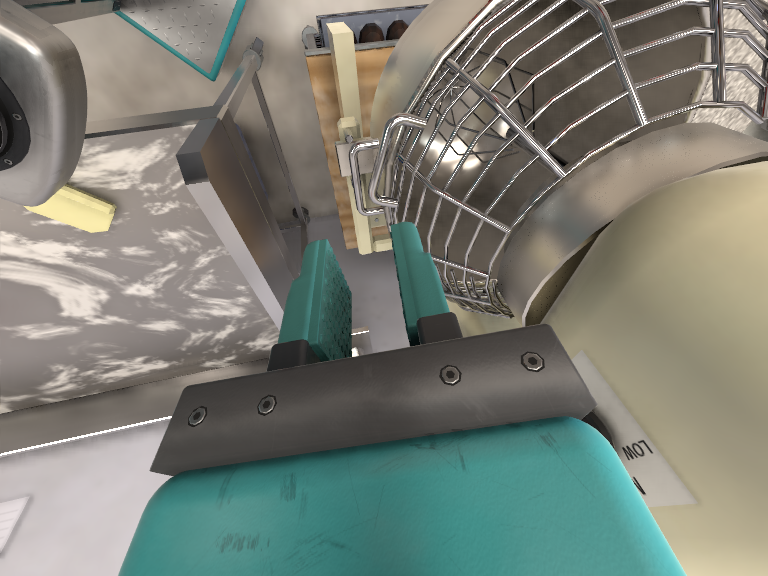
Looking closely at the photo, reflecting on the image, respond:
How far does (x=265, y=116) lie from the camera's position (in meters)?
1.030

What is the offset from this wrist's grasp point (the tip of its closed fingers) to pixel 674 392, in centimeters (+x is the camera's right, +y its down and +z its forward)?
(14.8, 6.3, 0.3)

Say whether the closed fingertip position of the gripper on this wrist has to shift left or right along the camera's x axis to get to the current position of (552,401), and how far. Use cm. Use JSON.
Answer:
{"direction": "right", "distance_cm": 4.0}

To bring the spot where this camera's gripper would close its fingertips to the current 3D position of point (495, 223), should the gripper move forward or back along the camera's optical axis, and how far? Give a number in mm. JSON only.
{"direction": "forward", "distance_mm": 110}

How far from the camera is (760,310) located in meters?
0.106

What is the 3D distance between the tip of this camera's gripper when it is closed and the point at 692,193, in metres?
0.162

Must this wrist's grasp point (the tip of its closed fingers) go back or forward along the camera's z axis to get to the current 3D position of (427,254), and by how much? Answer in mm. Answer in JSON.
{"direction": "back", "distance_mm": 32}

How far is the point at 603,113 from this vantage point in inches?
17.75

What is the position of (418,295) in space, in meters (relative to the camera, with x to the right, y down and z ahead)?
(0.011, 0.002, 0.086)

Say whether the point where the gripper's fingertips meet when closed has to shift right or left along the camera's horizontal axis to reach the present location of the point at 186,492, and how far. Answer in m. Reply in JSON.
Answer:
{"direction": "left", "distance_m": 0.032}

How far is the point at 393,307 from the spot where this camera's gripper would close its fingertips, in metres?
1.005

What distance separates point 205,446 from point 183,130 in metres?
0.549

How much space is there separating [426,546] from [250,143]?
150.9cm

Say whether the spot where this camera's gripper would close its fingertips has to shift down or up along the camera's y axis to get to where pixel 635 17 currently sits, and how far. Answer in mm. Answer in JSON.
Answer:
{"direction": "up", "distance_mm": 169}

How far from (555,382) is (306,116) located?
4.705 ft

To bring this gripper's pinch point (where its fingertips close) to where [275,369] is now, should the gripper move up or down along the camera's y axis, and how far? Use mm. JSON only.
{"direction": "down", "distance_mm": 35}

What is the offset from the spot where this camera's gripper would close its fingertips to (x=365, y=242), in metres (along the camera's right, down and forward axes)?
(-0.032, -0.086, 0.460)

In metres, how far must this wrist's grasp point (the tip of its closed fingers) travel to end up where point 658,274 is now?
0.141

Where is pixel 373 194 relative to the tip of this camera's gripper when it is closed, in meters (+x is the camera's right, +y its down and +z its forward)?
(-0.004, -0.084, 0.153)

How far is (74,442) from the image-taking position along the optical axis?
2.824 ft
